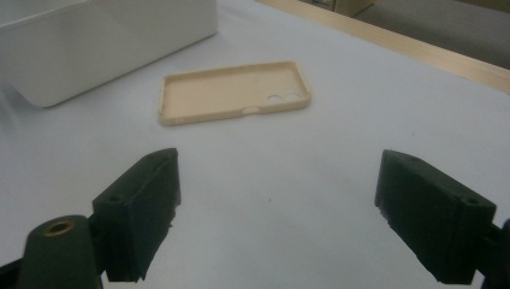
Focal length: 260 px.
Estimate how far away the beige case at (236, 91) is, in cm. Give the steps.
Physical span ≈ 16.5 cm
Edge pixels: (162, 101), (305, 82)
Span in the image = sqrt((305 - 162)^2 + (101 - 82)^2) = 144 px
Distance = focal length * physical span / span in the image = 260 * 16.5 / 144 = 29.8 cm
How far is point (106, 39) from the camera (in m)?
0.294
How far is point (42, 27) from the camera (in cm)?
25.1
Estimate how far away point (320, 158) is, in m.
0.239
